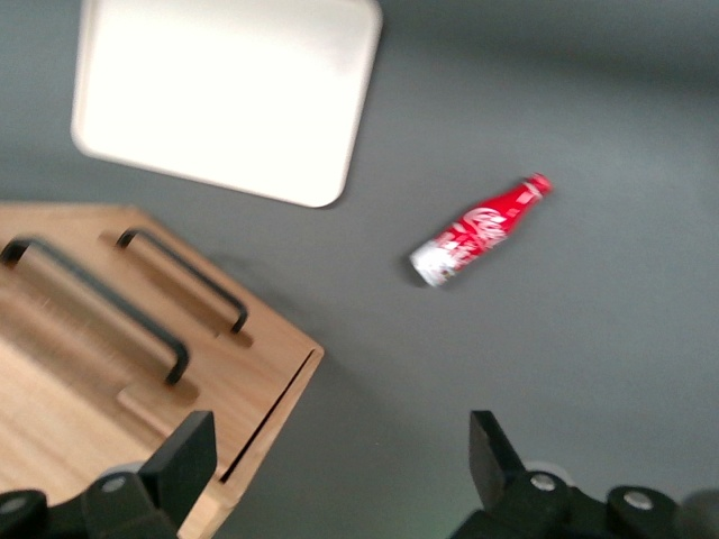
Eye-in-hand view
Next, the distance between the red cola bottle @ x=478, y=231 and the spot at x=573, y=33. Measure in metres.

0.271 m

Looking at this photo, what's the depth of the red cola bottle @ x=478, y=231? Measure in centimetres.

53.1 cm

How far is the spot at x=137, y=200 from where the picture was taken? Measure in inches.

24.2 in

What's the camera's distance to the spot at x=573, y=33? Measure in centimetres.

52.6 cm

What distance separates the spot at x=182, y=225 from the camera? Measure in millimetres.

615 mm

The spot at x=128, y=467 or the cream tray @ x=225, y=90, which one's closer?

the spot at x=128, y=467

